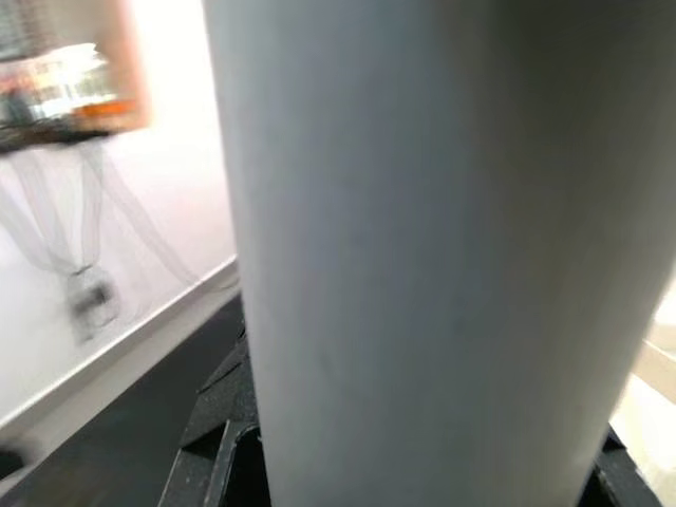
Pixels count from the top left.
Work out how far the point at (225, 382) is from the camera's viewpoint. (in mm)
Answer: 75 millimeters.
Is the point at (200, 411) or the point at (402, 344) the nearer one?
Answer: The point at (402, 344).
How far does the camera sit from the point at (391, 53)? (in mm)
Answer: 39 millimeters.
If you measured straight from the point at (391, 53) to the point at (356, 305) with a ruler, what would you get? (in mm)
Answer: 26 millimeters.
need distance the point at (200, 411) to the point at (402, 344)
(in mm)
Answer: 40 millimeters.
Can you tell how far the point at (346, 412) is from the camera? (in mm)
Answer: 55 millimeters.
